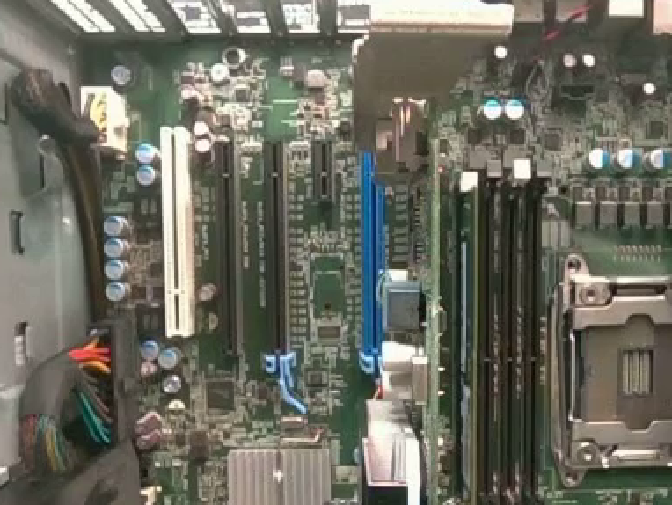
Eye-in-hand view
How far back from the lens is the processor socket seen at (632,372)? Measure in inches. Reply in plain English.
Relative to the camera, the processor socket seen at (632,372) sits at a depth of 11.6 inches.
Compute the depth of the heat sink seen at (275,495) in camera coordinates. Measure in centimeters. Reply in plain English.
In camera coordinates, the heat sink seen at (275,495) has a depth of 29.4 centimeters.
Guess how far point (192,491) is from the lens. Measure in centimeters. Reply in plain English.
From where the picture was taken, point (192,491) is about 29.9 centimeters away.
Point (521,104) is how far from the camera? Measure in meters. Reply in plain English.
Point (521,104) appears at a camera distance of 0.291 meters.
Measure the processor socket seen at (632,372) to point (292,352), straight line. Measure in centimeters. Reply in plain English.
The actual distance between the processor socket seen at (632,372) and point (292,352) is close to 14.9 centimeters.
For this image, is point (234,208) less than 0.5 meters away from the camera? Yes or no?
yes
